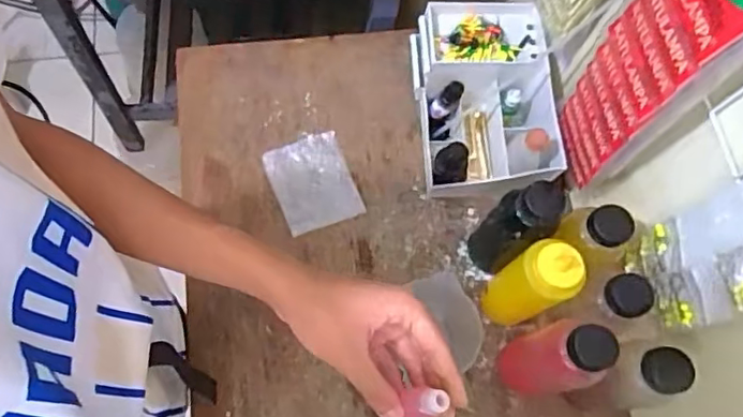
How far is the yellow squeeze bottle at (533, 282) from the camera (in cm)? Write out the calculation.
Edges: (480, 307), (583, 257)
True span: about 12.1 cm
Span in pixels = sqrt((583 - 480)^2 + (307 - 257)^2) = 114 px
Focal length: about 620 px
Depth = focal length * true span / span in pixels = 620 * 12.1 / 114 = 65.8 cm
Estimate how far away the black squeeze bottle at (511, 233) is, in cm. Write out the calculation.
Edges: (467, 256), (566, 188)
True span: about 13.1 cm
Span in pixels = sqrt((566 - 467)^2 + (256 - 188)^2) = 120 px
Depth = focal length * true span / span in pixels = 620 * 13.1 / 120 = 67.7 cm
